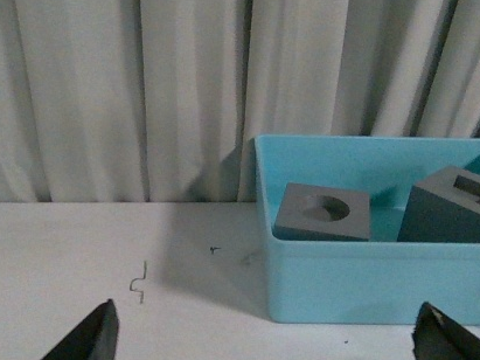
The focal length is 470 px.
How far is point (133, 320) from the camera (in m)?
0.459
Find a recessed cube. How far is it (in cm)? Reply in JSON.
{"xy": [313, 213], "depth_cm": 48.8}
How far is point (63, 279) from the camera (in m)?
0.508
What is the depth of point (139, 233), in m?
0.584
